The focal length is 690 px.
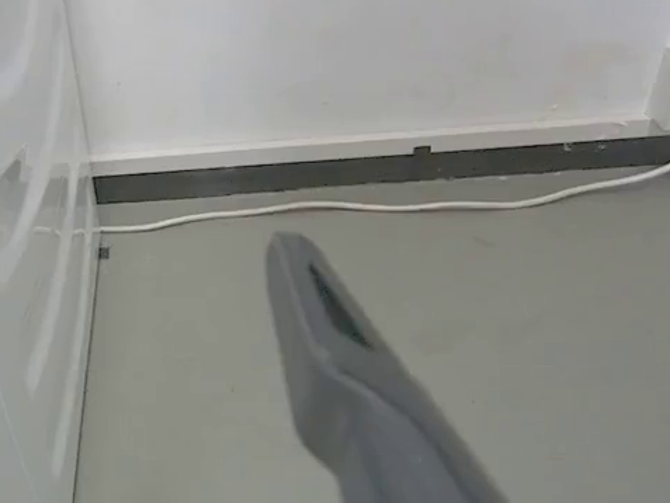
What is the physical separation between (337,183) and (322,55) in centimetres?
16.7

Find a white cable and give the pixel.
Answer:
(412, 207)

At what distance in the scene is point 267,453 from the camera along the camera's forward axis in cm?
61.2

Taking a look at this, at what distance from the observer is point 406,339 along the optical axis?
2.360ft

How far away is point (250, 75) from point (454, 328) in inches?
13.22

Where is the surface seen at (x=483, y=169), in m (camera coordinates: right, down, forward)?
(0.165, -0.098, 0.894)

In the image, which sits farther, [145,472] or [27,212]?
[145,472]

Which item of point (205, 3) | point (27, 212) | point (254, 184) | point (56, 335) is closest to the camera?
point (27, 212)

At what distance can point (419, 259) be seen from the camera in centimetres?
80.5

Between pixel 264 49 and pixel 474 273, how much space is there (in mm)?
321

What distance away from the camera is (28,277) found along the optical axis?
1.408 ft

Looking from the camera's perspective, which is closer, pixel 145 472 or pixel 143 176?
pixel 145 472

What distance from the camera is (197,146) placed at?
0.81m

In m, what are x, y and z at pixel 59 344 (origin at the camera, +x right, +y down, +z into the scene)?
(-0.214, 0.076, 0.519)

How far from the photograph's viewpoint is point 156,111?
772mm

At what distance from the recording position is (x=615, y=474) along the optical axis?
63.7 centimetres

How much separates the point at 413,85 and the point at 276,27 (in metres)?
0.17

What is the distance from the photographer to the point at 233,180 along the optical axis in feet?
2.78
